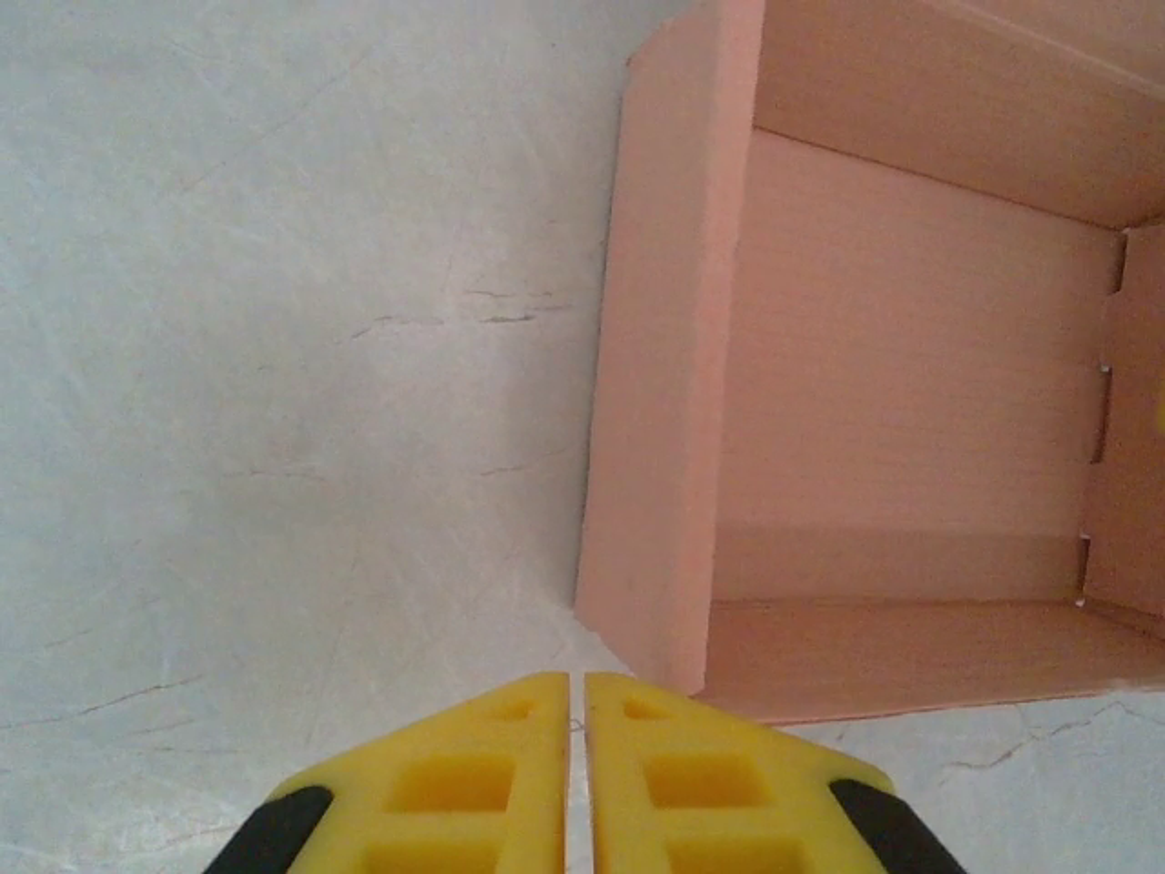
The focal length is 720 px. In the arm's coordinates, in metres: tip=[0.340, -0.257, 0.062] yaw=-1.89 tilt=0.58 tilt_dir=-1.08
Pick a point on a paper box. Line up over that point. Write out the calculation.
Paper box: at (874, 419)
Where the gripper would land: (481, 623)
Offset right in the picture ≈ 0.090 m
Offset up in the picture ≈ 0.036 m
Picture right, in the arm's axes = (cos(yaw), sin(yaw)) = (cos(-1.89), sin(-1.89)) = (-0.314, -0.949)
Picture up, in the arm's axes = (-sin(yaw), cos(yaw)) = (0.949, -0.314)
Move = offset right * picture right + offset up * picture up = 0.090 * (-0.314, -0.949) + 0.036 * (0.949, -0.314) = (0.006, -0.097) m
Goal = tip + move = (0.340, -0.257) + (0.006, -0.097) = (0.346, -0.354) m
Distance to move = sqrt(0.006^2 + (-0.097)^2) = 0.097 m
Lined up already (within 0.02 m)? 0.097 >= 0.02, so no
